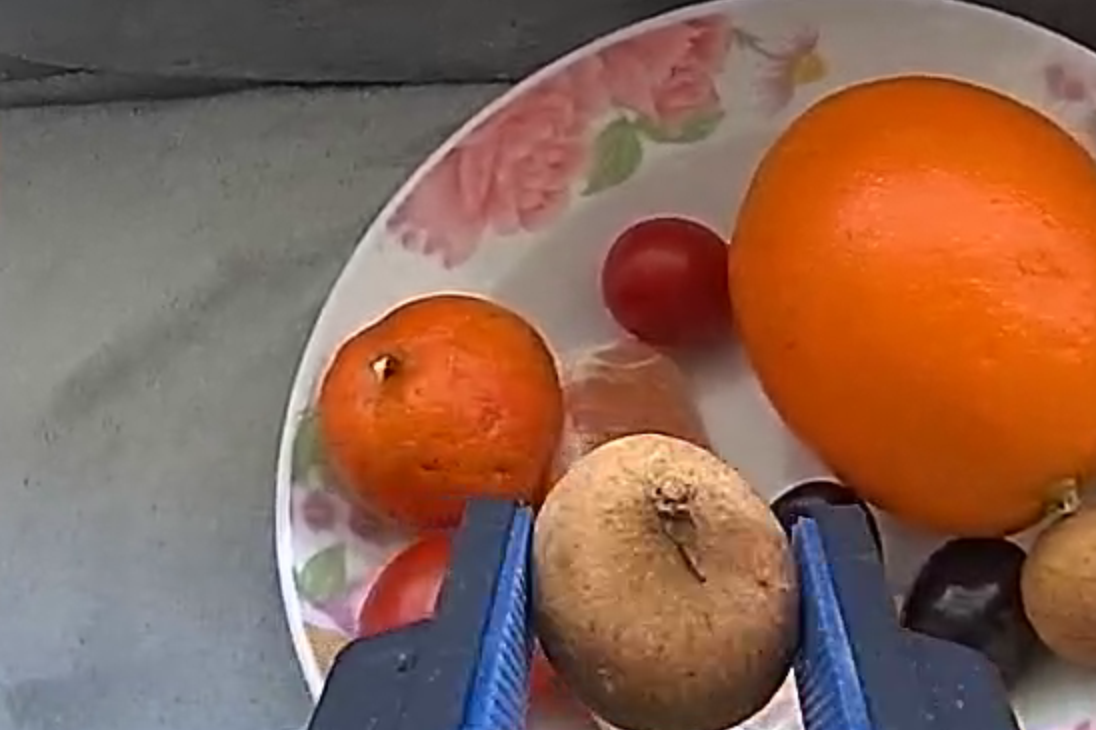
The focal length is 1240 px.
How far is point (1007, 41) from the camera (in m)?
0.22
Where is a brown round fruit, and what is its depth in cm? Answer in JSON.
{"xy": [669, 611], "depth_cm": 10.3}
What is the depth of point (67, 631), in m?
0.24
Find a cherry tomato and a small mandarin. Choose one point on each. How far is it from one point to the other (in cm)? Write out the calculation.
Cherry tomato: at (665, 281), depth ≈ 22.5 cm
Small mandarin: at (439, 411), depth ≈ 18.9 cm
Offset across the image ≈ 4.0 cm
Depth offset = 22.5 − 18.9 = 3.6 cm
Straight-line distance = √(offset across the image² + depth offset²) = √(4.0² + 3.6²) = 5.4 cm
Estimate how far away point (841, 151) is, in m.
0.18
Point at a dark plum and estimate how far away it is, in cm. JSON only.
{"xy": [969, 591], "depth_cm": 17.9}
